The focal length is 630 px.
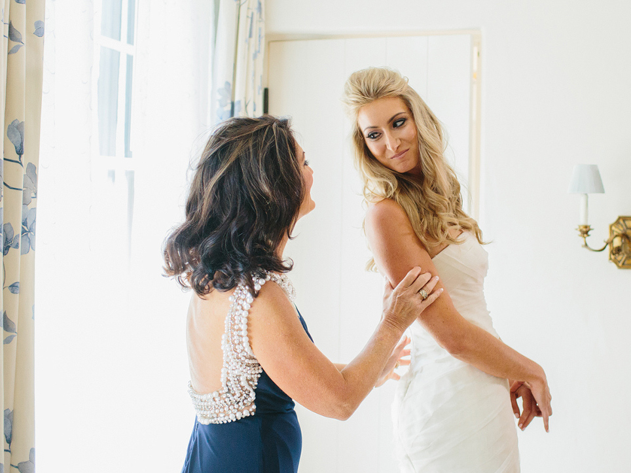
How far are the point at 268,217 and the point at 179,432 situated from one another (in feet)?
4.02

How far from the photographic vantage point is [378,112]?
5.39 feet

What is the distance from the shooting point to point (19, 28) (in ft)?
4.29

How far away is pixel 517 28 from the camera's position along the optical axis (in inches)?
97.5

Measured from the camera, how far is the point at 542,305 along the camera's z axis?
246cm

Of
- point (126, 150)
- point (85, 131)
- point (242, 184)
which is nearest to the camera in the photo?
point (242, 184)

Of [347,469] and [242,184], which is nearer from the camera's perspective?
[242,184]

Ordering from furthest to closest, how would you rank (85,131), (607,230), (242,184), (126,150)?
(607,230), (126,150), (85,131), (242,184)

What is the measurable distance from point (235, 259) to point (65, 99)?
2.31 ft

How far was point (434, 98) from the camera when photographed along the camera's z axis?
2.55m

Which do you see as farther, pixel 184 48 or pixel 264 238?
pixel 184 48

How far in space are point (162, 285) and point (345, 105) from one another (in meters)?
0.83

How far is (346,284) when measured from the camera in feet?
8.74

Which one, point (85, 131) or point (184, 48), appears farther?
point (184, 48)

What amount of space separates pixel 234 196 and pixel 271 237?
0.35 ft

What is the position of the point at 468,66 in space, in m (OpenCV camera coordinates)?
(0.61, -0.68, 2.52)

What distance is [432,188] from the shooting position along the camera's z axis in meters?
1.69

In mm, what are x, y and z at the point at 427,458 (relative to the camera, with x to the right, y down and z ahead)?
(276, 548, 1540)

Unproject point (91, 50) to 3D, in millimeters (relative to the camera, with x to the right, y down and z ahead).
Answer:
(-557, -465, 1591)

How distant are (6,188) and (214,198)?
446 mm

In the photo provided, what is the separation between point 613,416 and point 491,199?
96 cm

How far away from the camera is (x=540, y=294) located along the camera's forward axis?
2.46 meters

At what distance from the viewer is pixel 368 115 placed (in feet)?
5.43
